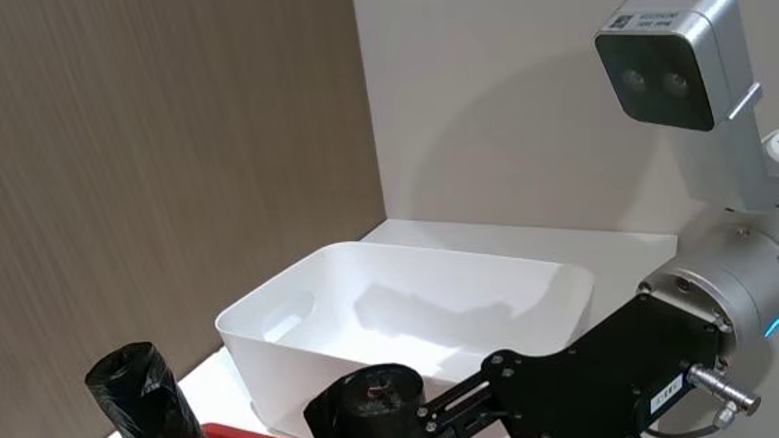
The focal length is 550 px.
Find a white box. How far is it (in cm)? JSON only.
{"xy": [353, 307], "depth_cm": 63.2}
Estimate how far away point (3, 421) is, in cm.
45.0
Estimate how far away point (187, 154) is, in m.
0.591
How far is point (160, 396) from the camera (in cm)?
33.5
